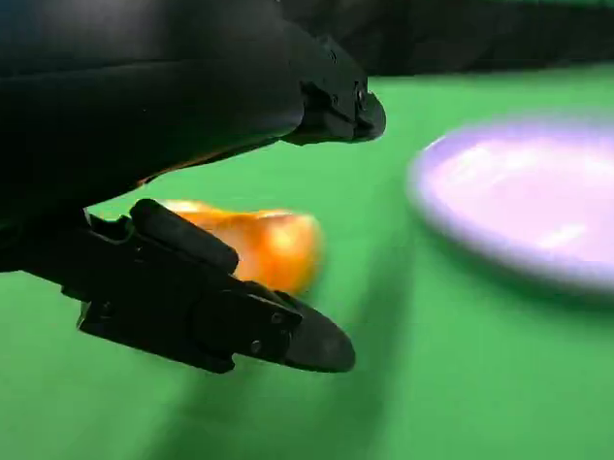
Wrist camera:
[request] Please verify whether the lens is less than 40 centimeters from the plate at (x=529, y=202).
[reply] yes
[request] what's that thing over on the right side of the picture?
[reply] it looks like a pale plate with a purple rim.
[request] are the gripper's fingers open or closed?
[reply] they're open, with a gap between the tips.
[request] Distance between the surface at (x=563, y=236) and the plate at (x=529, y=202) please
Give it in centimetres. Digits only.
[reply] 3.8
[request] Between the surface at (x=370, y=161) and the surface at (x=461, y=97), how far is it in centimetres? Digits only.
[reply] 19.7
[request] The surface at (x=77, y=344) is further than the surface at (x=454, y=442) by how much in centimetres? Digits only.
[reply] 4.6
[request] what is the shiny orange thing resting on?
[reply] it's resting on a green surface.
